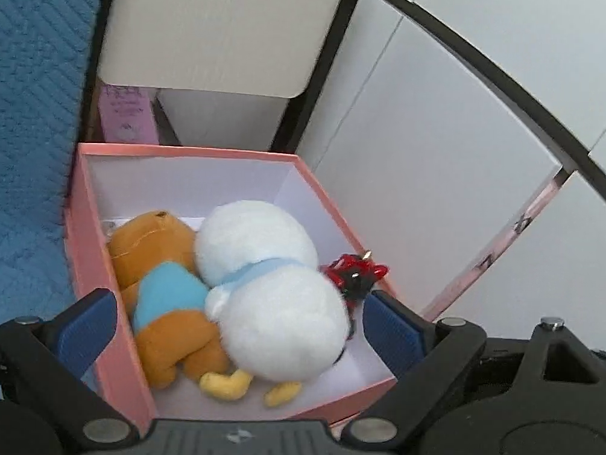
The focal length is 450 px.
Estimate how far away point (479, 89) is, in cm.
50.4
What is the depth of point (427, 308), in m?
0.56
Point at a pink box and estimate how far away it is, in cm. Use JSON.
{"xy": [119, 180], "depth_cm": 52.2}
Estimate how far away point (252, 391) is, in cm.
42.4
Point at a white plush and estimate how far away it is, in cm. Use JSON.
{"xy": [283, 324], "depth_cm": 34.0}
